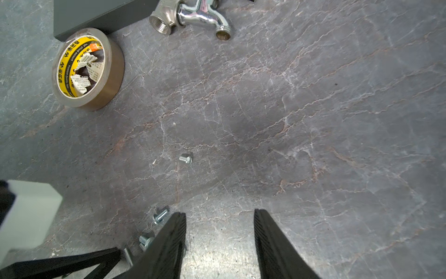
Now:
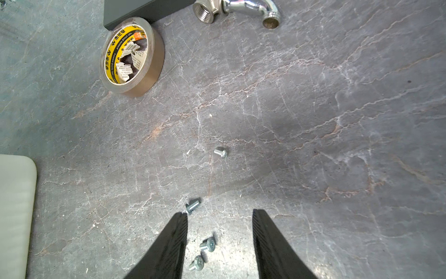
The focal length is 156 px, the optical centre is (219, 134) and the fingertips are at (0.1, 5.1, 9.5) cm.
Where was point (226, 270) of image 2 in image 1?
[198, 274]
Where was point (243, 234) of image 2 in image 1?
[211, 235]
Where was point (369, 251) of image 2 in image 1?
[317, 231]
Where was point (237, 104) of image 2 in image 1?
[198, 111]
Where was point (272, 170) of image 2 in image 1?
[234, 170]
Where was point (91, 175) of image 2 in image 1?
[48, 199]
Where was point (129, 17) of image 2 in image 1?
[83, 27]
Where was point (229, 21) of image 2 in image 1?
[187, 32]
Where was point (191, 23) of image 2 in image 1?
[150, 34]
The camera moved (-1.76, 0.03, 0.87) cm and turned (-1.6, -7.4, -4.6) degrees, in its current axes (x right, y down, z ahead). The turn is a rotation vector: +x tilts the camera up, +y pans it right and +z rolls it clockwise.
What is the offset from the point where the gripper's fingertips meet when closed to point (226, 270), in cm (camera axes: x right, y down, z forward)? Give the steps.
In image 1: (198, 274)
Lens distortion: small
Corrected for the turn = (198, 274) rotated by (1.6, 7.4, 4.6) degrees = (208, 263)
Parallax in x = 208 − 226 = -18 px
Pixels from centre = 208 − 219 = -11 px
Depth = (focal length × move right − pixels from centre × move ahead) / parallax = (156 × (-1.76) − (-11) × 0.87) / (-18) = (-274.56 − (-9.57)) / (-18) = -264.99 / (-18) = 14.7 cm
Right of the camera ≈ 0.7 cm
Down from the camera ≈ 11.9 cm
From the fingertips = (right, down, depth) − fingertips = (0.7, 11.9, 14.7) − (0.1, 5.1, 9.5) = (0.6, 6.8, 5.2) cm
If I closed now, would that point be between the fingertips? no
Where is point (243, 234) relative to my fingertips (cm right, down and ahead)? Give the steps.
In image 1: (211, 235)
Lens distortion: small, but non-square pixels can throw off triangulation
Estimated depth ≈ 15.1 cm
Right of the camera ≈ 2.3 cm
Down from the camera ≈ 9.0 cm
From the fingertips = (right, down, depth) − fingertips = (2.3, 9.0, 15.1) − (0.1, 5.1, 9.5) = (2.2, 3.9, 5.6) cm
If I closed now, would that point be between the fingertips? no
